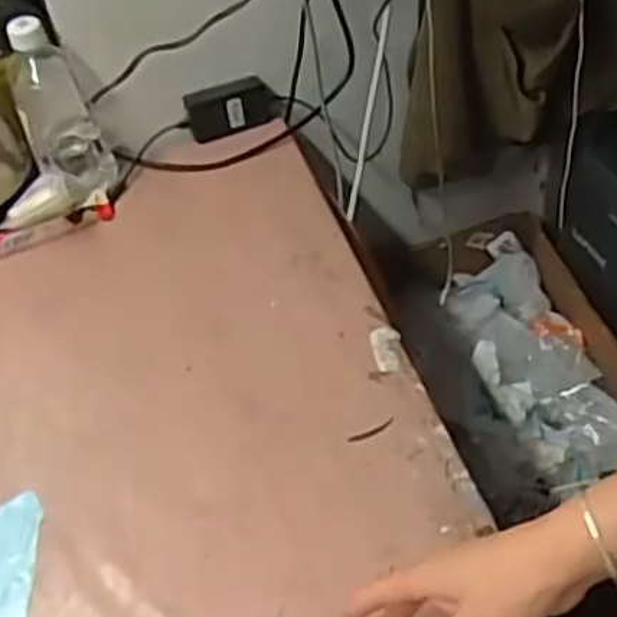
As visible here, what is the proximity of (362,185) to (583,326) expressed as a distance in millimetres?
340

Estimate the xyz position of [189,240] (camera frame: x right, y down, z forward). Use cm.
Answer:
(-11.3, -6.5, 85.6)

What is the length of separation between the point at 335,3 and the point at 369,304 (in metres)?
0.30

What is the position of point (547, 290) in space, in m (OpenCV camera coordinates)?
(0.330, -0.025, 1.220)

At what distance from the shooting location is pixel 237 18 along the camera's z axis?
85.8 cm

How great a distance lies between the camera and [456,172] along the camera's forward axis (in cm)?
106.3

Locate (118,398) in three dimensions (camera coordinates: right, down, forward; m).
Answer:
(-0.157, 0.075, 0.745)

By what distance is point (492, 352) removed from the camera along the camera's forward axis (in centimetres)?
106.6

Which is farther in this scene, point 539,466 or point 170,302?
point 539,466

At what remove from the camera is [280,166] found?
0.92m

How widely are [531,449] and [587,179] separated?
32.5cm

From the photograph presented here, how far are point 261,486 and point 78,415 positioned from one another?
167mm

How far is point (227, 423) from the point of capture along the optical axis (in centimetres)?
72.2

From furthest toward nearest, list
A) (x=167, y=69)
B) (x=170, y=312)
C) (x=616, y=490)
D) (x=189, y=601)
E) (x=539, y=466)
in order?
(x=539, y=466) > (x=167, y=69) > (x=170, y=312) > (x=189, y=601) > (x=616, y=490)

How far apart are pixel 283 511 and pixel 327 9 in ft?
1.56

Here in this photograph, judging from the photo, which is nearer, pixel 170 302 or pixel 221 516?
pixel 221 516

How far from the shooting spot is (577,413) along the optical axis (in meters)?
1.07

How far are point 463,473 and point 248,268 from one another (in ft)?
0.93

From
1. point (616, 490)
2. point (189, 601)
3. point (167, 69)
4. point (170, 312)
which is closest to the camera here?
point (616, 490)

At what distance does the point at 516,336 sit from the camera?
3.708 feet

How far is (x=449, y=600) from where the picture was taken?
48.8 centimetres

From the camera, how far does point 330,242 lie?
837mm

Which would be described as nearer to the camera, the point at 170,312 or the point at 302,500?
the point at 302,500
